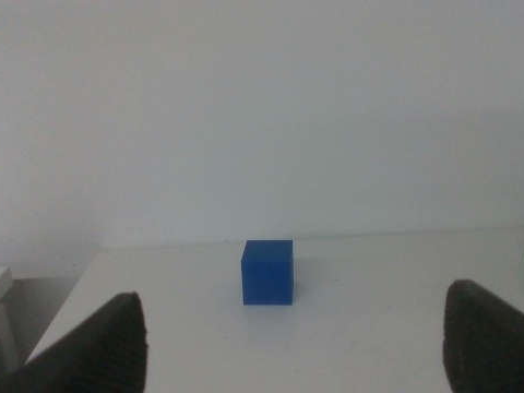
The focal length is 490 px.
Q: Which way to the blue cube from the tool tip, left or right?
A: left
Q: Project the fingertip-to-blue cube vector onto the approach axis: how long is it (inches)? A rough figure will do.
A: 13
